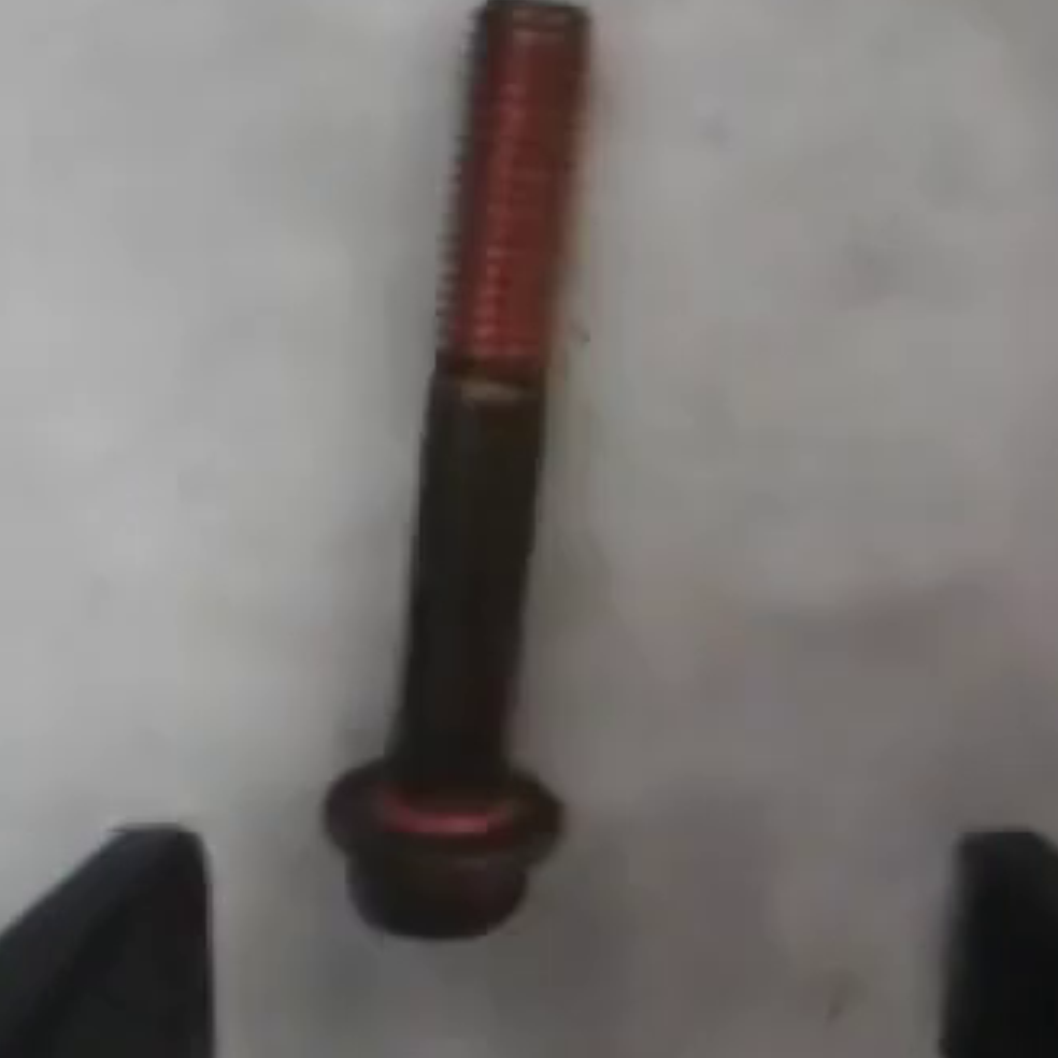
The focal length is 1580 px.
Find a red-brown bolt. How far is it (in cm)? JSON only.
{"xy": [469, 446], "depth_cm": 12.5}
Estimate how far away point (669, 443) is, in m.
0.138
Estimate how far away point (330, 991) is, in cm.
15.2
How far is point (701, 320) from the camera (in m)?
0.134
